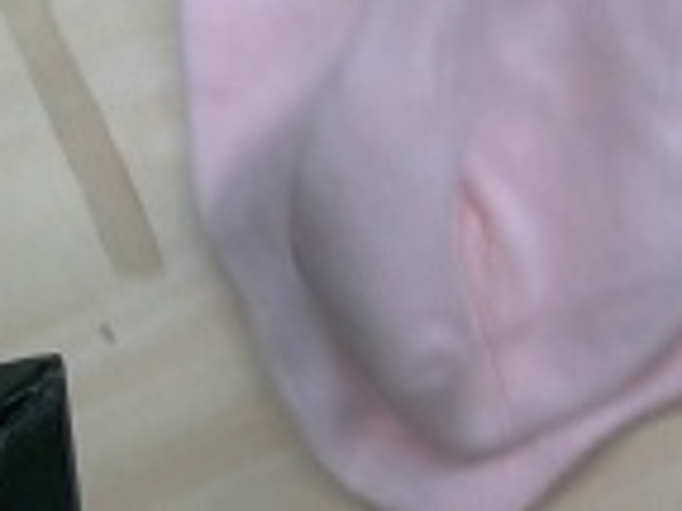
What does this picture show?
It shows a blurry close-up of folded pale pink fabric on a light, wood-like surface, with a black object at the lower left corner.

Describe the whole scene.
A soft, pale pink piece of fabric lies folded on a light surface that looks like wood, with parts of it looking greyish in shadow. A darker tan strip runs across the surface at the upper left, and a black object pokes in at the lower left corner. The picture is quite blurry.

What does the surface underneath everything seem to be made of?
It looks like pale wood, or something with a wood-grain finish.

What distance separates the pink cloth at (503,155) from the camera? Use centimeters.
around 19.6 centimeters

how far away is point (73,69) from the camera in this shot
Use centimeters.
around 21.0 centimeters

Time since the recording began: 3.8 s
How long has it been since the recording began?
It has been 3.8 seconds since the recording began.

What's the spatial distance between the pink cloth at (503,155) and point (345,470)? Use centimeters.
around 6.6 centimeters

